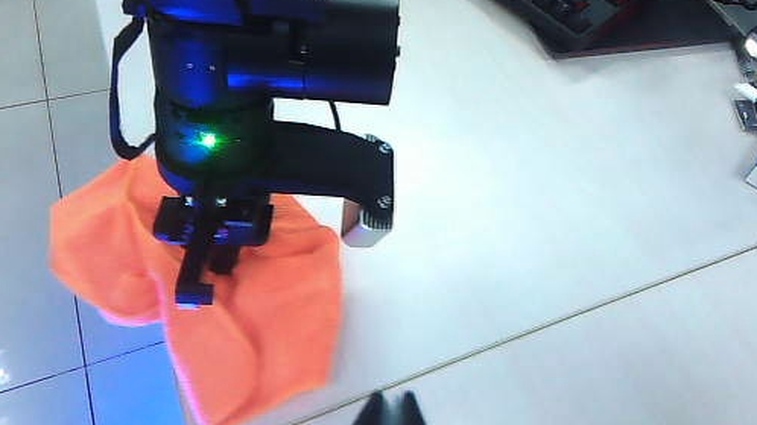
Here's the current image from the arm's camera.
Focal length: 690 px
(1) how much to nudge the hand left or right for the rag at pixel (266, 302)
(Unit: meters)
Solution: 0.107 m left
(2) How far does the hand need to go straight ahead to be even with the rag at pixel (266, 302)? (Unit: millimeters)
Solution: About 231 mm
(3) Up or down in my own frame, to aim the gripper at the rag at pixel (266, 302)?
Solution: Down
